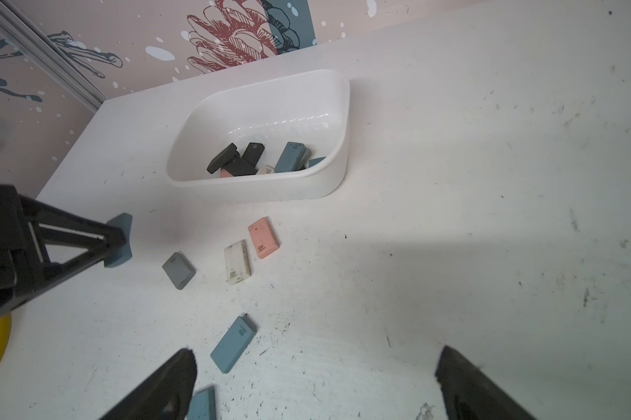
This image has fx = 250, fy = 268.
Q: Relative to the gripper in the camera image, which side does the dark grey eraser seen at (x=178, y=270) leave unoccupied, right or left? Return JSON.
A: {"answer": "right"}
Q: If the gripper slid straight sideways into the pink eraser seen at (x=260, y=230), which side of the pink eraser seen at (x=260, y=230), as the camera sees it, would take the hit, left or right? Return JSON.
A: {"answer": "right"}
